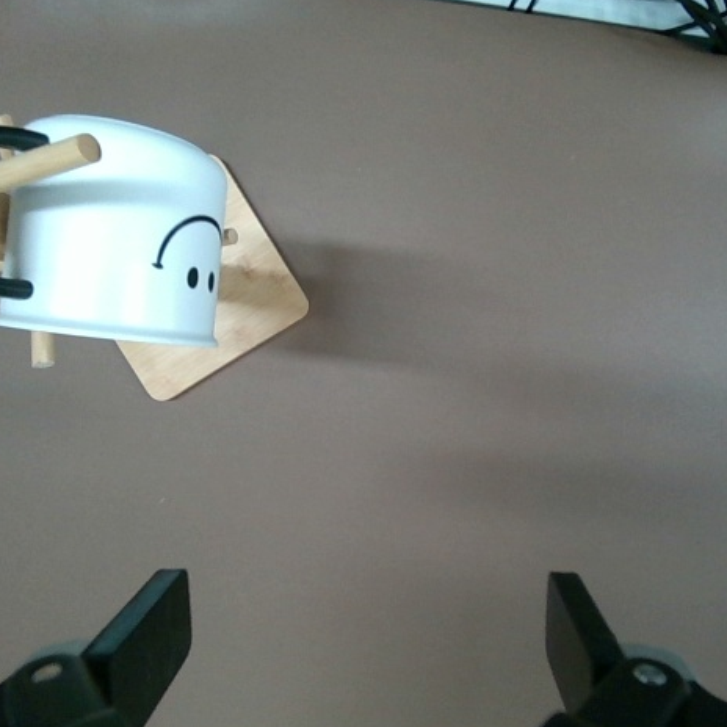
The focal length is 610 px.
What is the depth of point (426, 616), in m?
0.549
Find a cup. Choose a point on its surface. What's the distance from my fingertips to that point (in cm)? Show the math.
Where the fingertips would meet: at (367, 604), depth: about 16.4 cm
Cup: at (113, 243), depth: about 24.2 cm
Ahead = object depth - fingertip depth = 24.2 - 16.4 = 7.8 cm
Right of the fingertips: about -10.7 cm
Down from the fingertips: about -11.5 cm
Total distance = sqrt(ahead^2 + right^2 + down^2) = sqrt(7.8^2 + (-10.7)^2 + (-11.5)^2) = 17.5 cm
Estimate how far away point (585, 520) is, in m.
0.543
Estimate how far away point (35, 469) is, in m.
0.542
